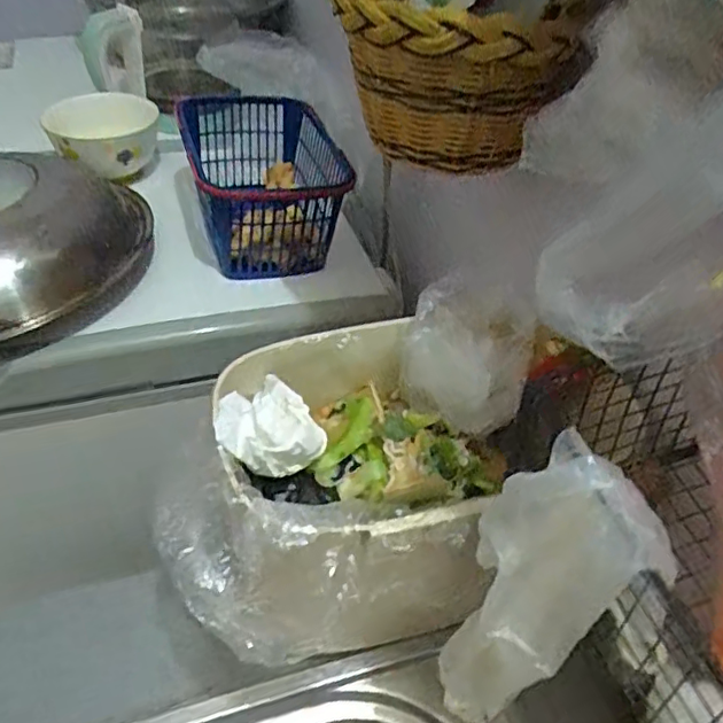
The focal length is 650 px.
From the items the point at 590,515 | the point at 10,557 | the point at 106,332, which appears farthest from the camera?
the point at 10,557

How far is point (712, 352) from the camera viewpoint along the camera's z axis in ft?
0.802

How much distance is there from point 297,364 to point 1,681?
30.3cm

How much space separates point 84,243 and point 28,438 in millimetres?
193

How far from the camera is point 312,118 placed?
2.505 ft

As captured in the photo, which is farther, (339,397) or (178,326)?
(178,326)

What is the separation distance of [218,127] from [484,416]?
550mm

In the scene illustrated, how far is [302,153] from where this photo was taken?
0.780 m

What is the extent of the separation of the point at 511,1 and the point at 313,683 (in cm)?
44.1

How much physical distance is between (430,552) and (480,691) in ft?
0.215

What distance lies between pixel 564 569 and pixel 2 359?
0.499 metres

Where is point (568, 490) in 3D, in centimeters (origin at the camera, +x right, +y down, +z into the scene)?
(7.2, 4.5, 22.5)

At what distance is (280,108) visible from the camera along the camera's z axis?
0.770 metres

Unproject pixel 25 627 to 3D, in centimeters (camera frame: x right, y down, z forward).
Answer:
(-24.8, 19.6, 47.9)

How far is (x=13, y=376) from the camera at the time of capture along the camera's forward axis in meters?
0.568

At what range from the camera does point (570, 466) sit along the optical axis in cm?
22.7

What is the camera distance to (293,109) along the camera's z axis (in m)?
0.773

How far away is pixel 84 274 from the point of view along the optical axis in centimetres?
58.4

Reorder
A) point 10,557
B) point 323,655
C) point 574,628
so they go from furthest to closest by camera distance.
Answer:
1. point 10,557
2. point 323,655
3. point 574,628

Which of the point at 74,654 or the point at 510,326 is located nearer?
the point at 510,326

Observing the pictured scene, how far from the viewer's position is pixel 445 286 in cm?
42.7

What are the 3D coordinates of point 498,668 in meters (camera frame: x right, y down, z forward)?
(0.058, 0.131, 0.277)

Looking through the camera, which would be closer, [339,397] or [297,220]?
[339,397]
